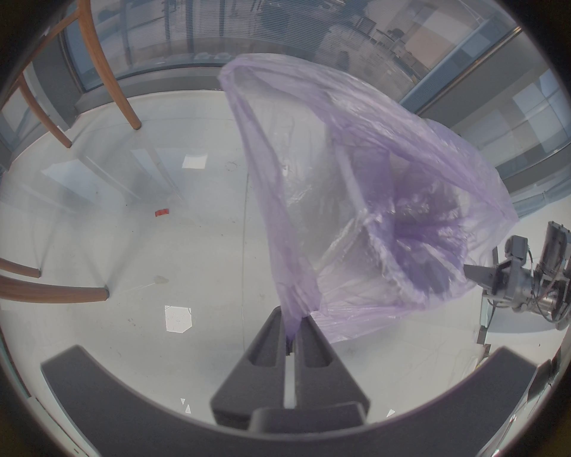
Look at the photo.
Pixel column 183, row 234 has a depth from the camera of 27.0 cm.
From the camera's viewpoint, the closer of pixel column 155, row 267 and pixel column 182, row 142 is pixel column 155, row 267.
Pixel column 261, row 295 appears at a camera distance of 28.3 cm.
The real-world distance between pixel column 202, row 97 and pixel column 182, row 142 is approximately 21.0 cm.
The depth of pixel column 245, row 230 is 30.5 cm.
